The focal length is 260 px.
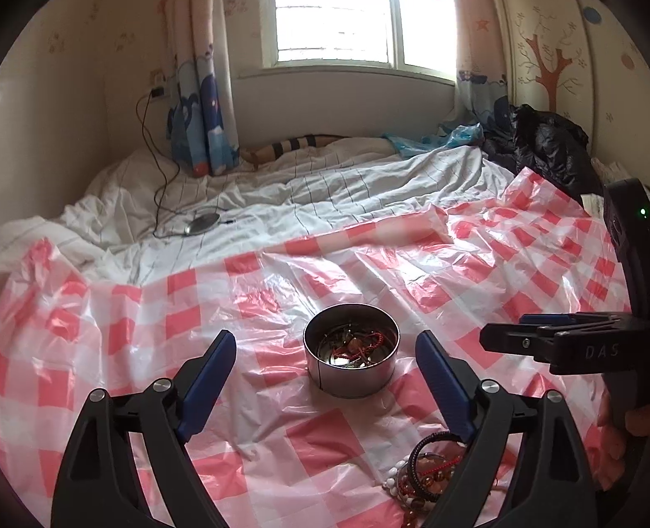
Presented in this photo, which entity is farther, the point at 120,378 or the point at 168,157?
the point at 168,157

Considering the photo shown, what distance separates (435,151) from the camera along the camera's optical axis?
0.843 metres

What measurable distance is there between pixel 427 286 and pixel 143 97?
1.207 meters

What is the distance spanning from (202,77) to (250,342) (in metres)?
0.850

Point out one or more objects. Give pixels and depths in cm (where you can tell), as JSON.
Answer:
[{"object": "red-and-white checked plastic sheet", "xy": [151, 311], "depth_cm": 32.8}, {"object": "rumpled white striped duvet", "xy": [284, 193], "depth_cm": 72.1}, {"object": "round metal tin", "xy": [352, 350], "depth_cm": 26.4}, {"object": "black jacket", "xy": [550, 145]}]

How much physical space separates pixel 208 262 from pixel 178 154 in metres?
0.631

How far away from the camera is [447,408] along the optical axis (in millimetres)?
76

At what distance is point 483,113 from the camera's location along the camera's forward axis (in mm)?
942

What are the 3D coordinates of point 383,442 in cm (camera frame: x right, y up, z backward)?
(5.4, -16.3, -18.8)

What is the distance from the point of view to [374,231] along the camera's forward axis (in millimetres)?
469

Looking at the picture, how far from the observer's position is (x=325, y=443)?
7.50 inches

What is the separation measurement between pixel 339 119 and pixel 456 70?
2.373 ft

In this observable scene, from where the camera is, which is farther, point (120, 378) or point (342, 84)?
point (342, 84)

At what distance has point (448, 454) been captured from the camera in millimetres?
163

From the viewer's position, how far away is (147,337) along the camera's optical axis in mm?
281

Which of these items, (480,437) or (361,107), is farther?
(361,107)

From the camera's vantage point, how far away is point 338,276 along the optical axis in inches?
15.77

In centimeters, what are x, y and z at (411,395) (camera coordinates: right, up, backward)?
(8.7, -13.3, -22.4)
